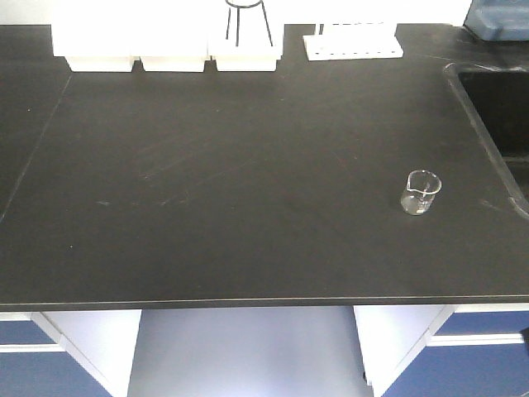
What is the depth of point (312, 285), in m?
0.567
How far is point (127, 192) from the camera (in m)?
0.678
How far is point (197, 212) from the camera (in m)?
0.649
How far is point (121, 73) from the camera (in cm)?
90.3
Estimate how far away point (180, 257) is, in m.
0.598
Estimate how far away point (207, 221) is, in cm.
63.9
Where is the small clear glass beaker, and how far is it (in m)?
(413, 203), 0.664 m
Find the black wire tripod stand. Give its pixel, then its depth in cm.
(237, 16), 100.4 cm
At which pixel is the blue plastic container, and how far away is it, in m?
(489, 20), 0.958 m
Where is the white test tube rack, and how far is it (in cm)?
(340, 40), 93.9 cm
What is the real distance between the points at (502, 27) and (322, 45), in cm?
41.8
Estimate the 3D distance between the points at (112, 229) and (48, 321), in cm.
20.9
